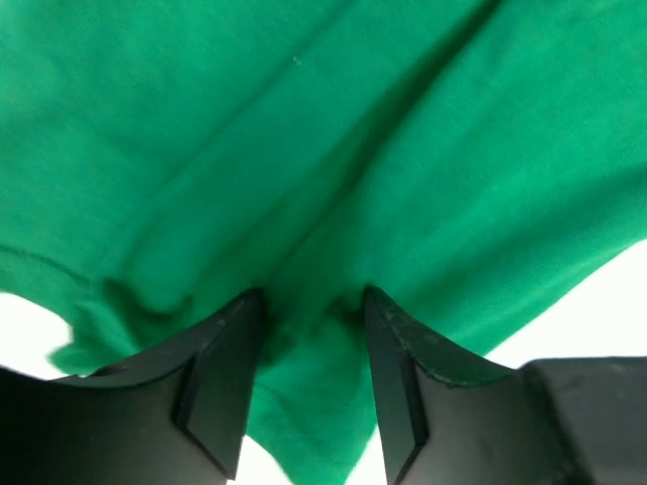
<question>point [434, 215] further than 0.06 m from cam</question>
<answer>Yes</answer>
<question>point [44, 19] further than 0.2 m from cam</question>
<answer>No</answer>
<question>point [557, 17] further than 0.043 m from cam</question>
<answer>Yes</answer>
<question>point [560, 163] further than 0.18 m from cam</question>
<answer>No</answer>
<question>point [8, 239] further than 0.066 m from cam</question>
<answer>Yes</answer>
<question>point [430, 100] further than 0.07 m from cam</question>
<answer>Yes</answer>
